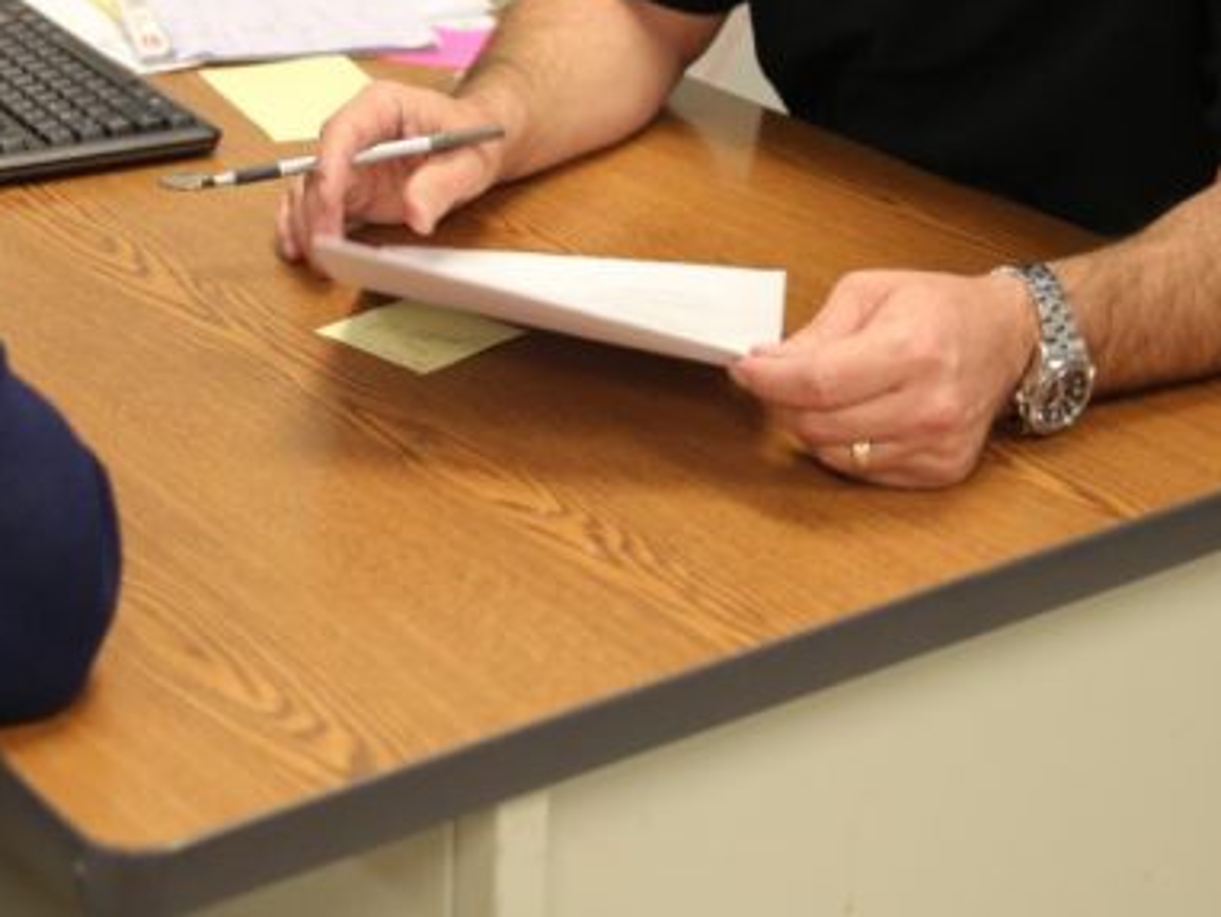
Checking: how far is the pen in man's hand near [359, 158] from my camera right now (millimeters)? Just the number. 2218
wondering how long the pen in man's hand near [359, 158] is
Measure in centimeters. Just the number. 16.8
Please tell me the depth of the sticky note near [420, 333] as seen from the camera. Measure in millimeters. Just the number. 2138
